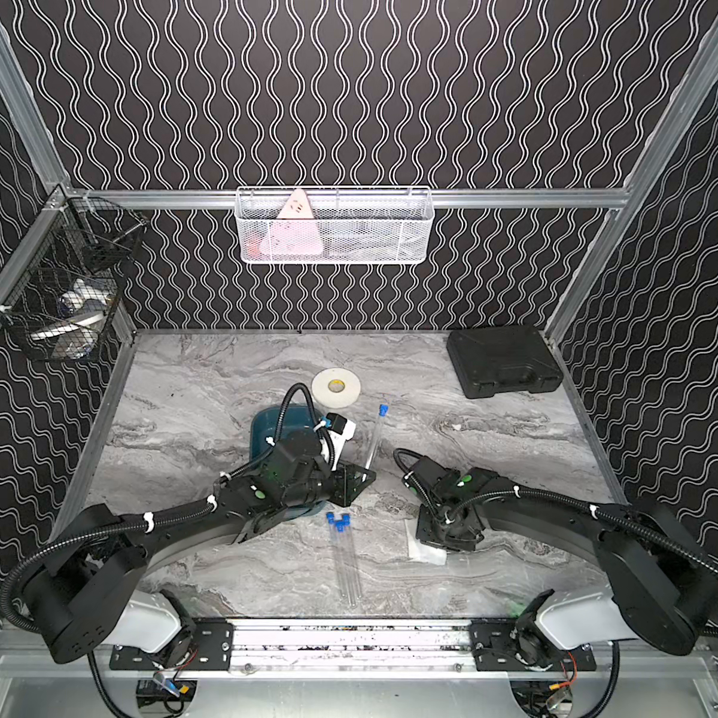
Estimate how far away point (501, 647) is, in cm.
75.5
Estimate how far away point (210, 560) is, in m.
0.853
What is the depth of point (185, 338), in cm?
122.6
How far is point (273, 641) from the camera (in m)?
0.775
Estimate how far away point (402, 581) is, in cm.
83.4
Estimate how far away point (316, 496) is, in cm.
71.1
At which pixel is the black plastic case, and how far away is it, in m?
(490, 360), 1.098 m
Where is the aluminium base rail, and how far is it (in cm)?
(255, 648), 76.8 cm
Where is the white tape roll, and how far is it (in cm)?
(336, 388), 110.9 cm
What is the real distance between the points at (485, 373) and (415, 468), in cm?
44.9
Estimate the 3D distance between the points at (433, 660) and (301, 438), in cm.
45.6
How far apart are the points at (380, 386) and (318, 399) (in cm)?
16.3
